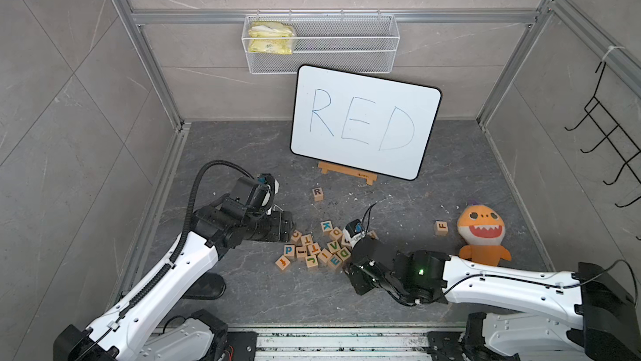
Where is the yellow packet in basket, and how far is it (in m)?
(271, 38), 0.888 m
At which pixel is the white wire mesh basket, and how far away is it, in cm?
(277, 43), 88.8 cm
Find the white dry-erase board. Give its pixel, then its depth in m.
(343, 118), 0.981 m
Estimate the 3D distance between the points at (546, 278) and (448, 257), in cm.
13.6
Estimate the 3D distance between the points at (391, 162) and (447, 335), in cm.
45.9
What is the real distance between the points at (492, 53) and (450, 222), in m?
0.570
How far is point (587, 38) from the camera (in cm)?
77.2
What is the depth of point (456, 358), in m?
0.735
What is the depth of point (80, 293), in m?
0.775
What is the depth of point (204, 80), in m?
1.130
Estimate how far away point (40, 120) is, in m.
0.653
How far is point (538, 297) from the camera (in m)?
0.450
